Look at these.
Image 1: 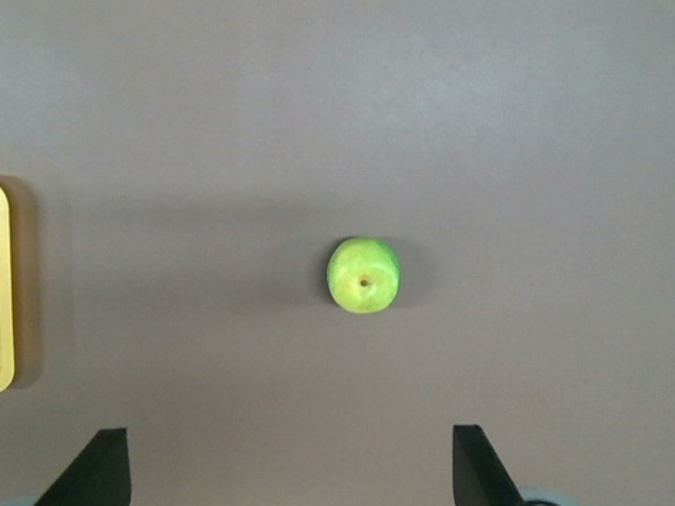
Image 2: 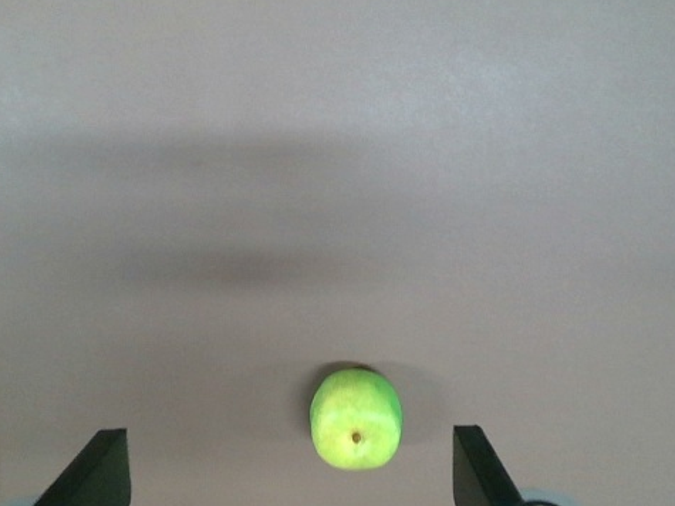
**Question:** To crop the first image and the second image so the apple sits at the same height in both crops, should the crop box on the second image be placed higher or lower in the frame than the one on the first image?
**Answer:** lower

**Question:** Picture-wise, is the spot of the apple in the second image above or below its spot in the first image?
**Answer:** below

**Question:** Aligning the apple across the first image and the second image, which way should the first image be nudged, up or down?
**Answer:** down

